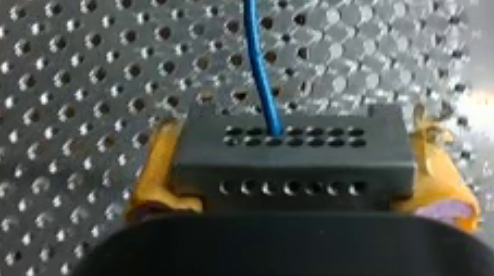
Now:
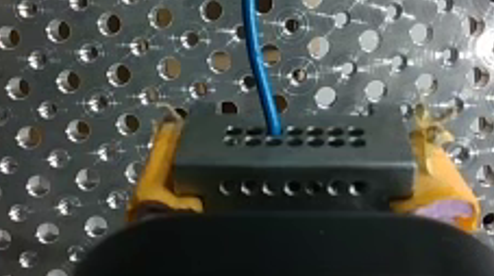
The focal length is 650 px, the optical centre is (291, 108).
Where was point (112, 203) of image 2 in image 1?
hidden
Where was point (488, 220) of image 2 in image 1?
hidden
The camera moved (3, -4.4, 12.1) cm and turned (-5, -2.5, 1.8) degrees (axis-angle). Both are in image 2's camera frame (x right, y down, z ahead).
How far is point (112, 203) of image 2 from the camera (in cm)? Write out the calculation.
In image 1: hidden, so can't triangulate
Depth by eye ≈ 26.6 cm
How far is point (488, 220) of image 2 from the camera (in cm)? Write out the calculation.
In image 1: hidden, so can't triangulate
Depth by eye ≈ 26.9 cm
